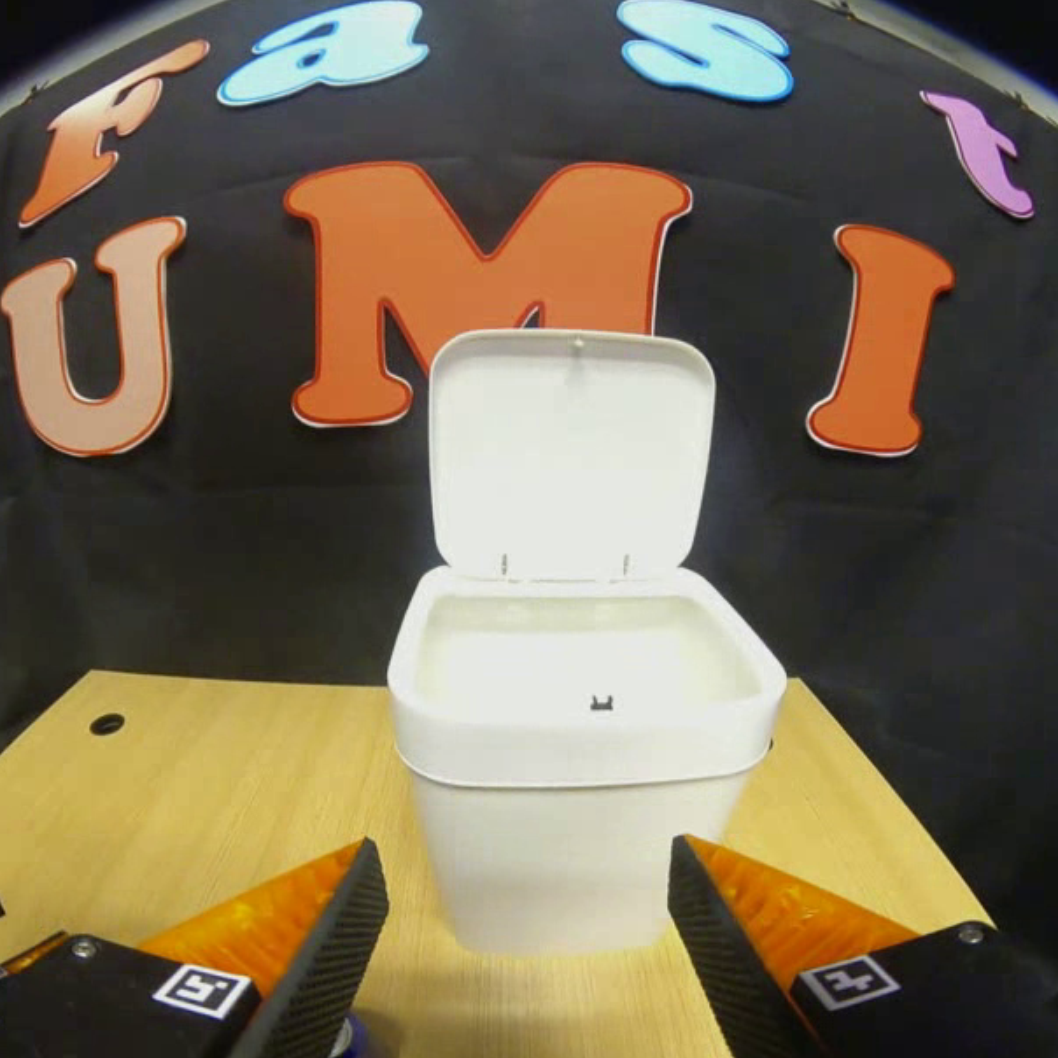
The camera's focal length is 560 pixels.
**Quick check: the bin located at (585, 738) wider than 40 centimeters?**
Nope.

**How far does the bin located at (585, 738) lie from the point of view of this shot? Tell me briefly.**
Depth: 23.5 centimeters.

